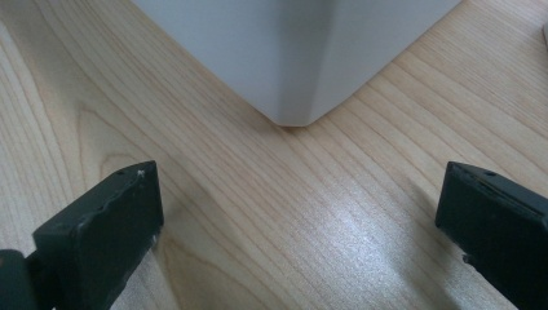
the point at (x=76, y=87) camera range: 125 millimetres
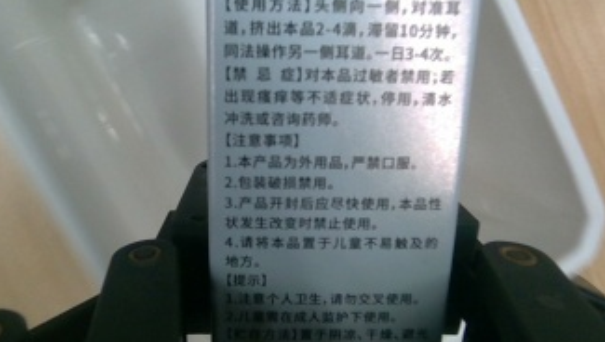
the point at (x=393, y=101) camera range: 70 millimetres
